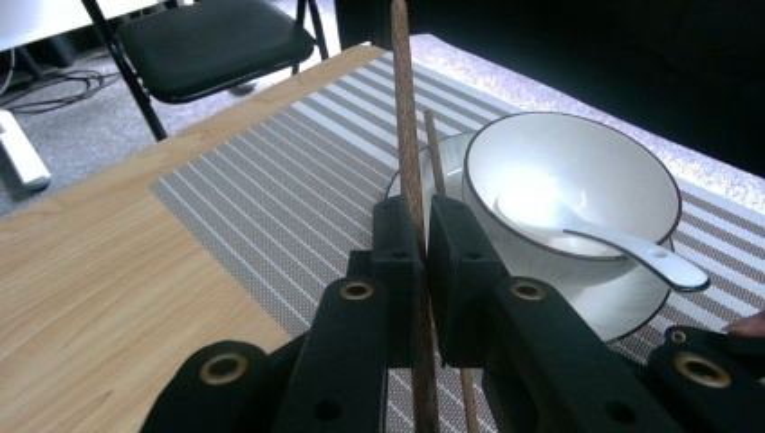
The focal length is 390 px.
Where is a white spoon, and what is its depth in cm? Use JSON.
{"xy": [538, 211], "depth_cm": 25.0}
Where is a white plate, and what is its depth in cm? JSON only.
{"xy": [617, 304], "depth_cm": 22.8}
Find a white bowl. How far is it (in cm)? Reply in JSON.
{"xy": [551, 154], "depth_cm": 25.5}
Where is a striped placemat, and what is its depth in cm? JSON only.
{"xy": [275, 195], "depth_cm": 31.0}
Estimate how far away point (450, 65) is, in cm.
141.7
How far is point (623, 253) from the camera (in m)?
0.178
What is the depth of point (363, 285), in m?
0.073
